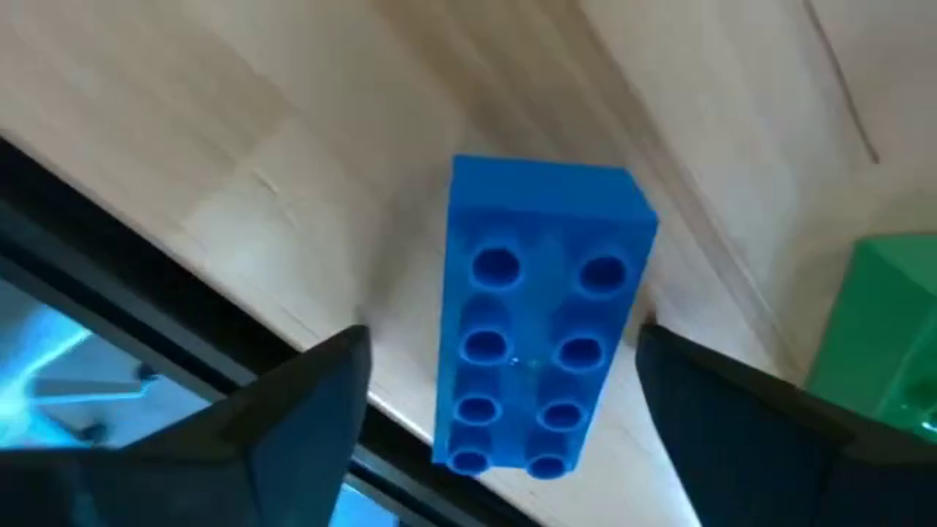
**If this photo were mirrored horizontally, would the blue block seen at (x=542, y=359) appear to the right or left of the green block seen at (x=879, y=337)?**
right

**If you number the objects in this photo along a horizontal line so that the green block seen at (x=879, y=337) gets a larger number than the blue block seen at (x=542, y=359), do you start counting from the left or right?**
left

